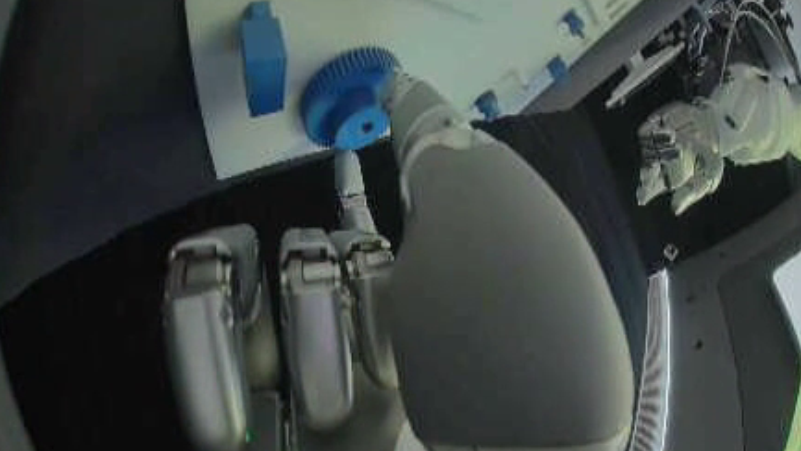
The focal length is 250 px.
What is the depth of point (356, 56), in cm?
11.0
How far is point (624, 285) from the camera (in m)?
1.422
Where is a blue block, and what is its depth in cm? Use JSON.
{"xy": [261, 60], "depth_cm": 6.0}
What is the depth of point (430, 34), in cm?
12.8
